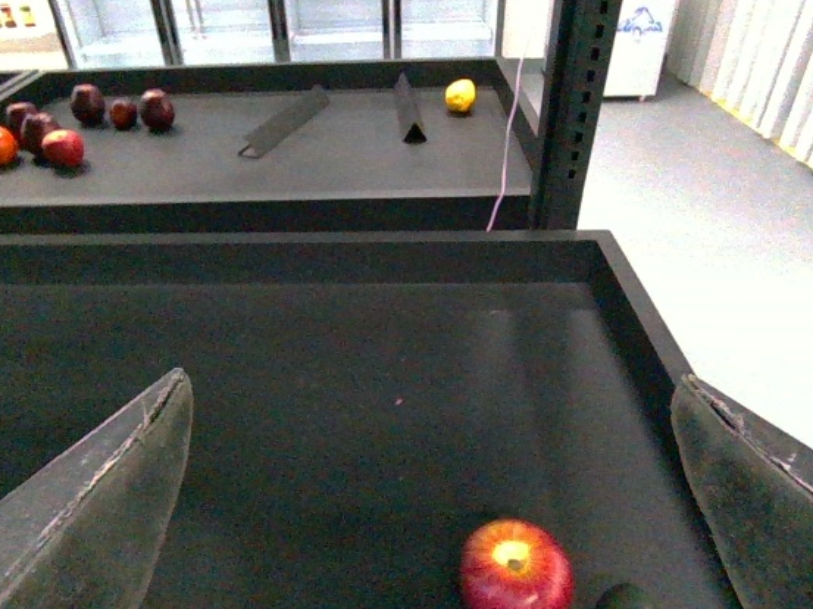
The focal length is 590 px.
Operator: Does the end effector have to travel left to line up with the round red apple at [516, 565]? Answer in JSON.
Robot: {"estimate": false}
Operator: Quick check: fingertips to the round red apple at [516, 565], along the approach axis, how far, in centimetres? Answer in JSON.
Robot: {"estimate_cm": 17.7}
